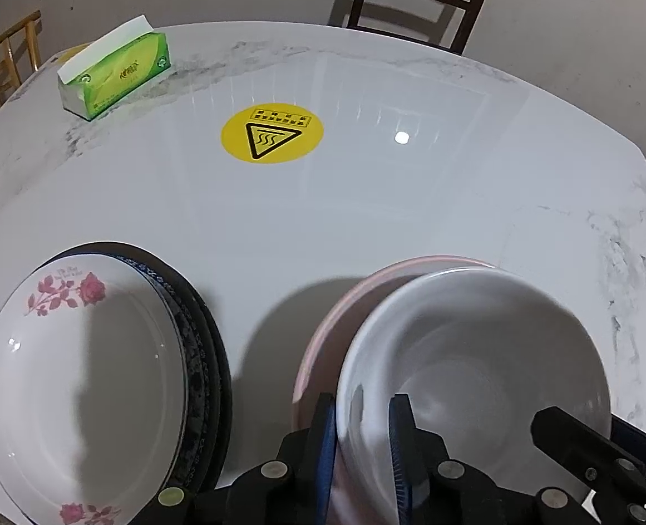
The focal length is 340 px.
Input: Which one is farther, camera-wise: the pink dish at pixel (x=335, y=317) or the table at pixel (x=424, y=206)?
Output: the table
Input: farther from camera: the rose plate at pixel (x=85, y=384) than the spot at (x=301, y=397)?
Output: yes
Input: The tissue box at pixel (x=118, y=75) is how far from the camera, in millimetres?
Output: 316 millimetres
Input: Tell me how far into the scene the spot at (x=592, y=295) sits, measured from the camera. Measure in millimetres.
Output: 258 millimetres
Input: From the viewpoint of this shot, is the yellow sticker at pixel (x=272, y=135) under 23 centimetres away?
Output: no
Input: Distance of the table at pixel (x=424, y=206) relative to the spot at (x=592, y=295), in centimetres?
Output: 19.2 centimetres
